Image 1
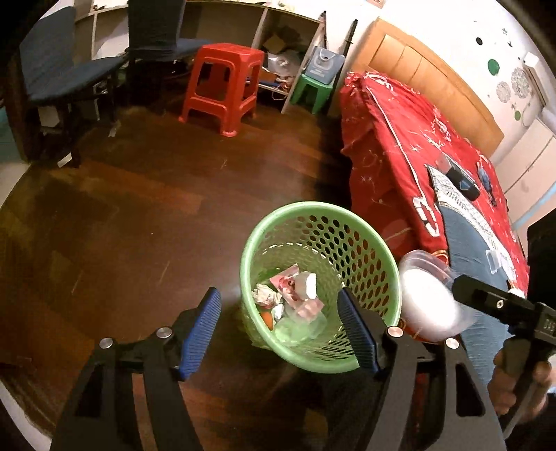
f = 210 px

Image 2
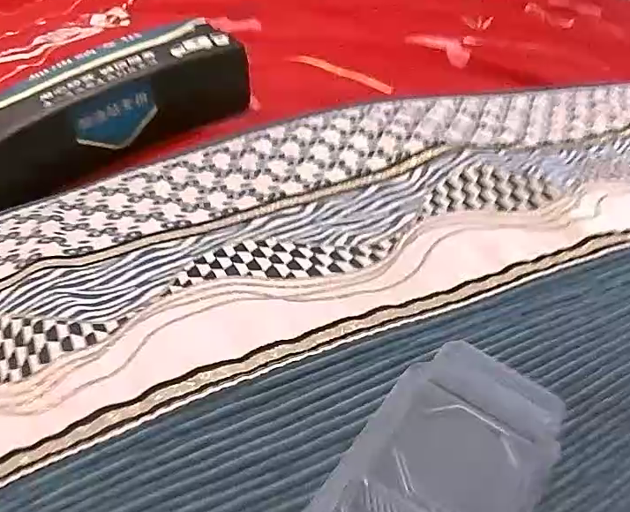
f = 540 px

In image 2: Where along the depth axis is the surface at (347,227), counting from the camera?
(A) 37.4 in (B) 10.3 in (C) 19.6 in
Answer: (B) 10.3 in
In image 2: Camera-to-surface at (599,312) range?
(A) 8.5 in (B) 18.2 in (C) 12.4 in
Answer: (A) 8.5 in
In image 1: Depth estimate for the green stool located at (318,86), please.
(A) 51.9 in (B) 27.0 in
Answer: (A) 51.9 in
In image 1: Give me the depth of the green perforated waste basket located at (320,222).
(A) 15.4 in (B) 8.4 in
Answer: (A) 15.4 in
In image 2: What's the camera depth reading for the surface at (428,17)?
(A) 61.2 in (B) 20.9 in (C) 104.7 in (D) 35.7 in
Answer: (B) 20.9 in
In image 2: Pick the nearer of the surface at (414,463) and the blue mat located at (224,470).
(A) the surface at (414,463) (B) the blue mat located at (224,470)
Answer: (A) the surface at (414,463)
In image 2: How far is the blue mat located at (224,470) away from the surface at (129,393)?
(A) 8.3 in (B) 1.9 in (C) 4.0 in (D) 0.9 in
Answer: (B) 1.9 in
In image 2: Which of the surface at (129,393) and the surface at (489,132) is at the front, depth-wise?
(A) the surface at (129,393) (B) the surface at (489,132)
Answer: (A) the surface at (129,393)
